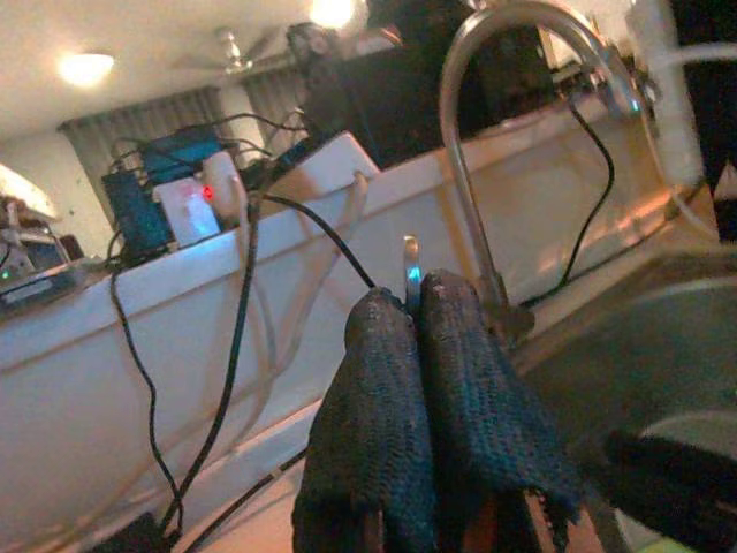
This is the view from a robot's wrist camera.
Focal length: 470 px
Can you tell how far the point at (291, 270) is from the camera? Use inches. Tell me briefly.
Answer:
Approximately 18.1 inches.
Can you tell how far the point at (65, 265) is from the camera? Use inches. Tell me briefly.
Answer:
Approximately 13.1 inches.
Can you tell how far the point at (234, 358) is from the camera? Use inches. Tell me briefly.
Answer:
Approximately 14.4 inches.
Can you tell how far the point at (409, 419) is from the camera? Use inches. Tell me briefly.
Answer:
Approximately 2.5 inches.
Can you tell how far the point at (308, 244) is from the camera? Use inches. Tell me briefly.
Answer:
Approximately 18.2 inches.
